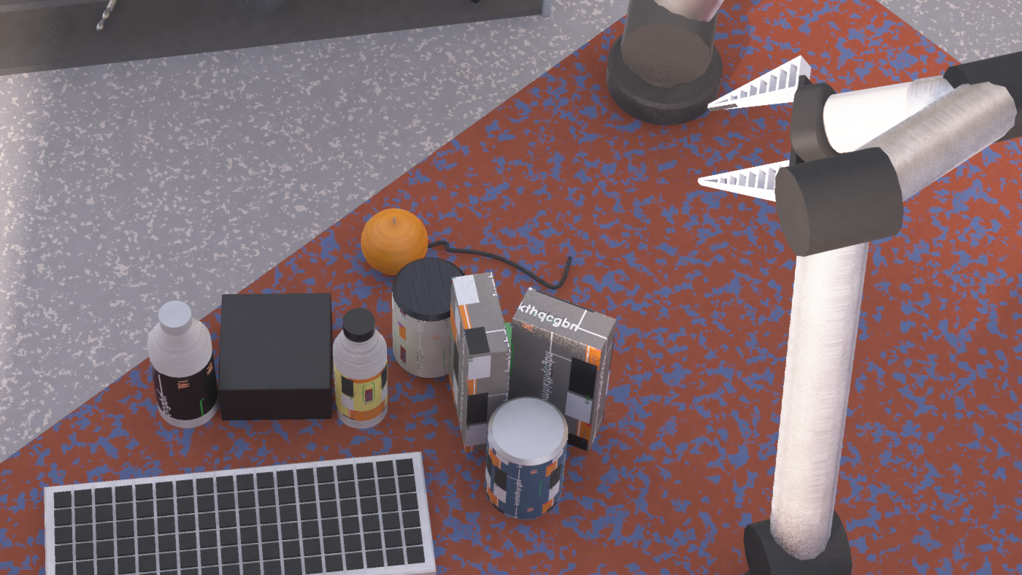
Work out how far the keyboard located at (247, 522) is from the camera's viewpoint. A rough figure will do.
2.1 metres
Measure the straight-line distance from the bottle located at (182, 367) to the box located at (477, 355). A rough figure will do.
0.3 metres
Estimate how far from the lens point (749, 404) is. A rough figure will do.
2.2 metres
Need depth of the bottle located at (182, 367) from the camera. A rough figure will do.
2.1 metres
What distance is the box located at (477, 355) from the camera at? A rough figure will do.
2.0 metres
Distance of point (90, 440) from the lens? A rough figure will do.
2.2 metres
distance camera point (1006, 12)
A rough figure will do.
3.5 metres
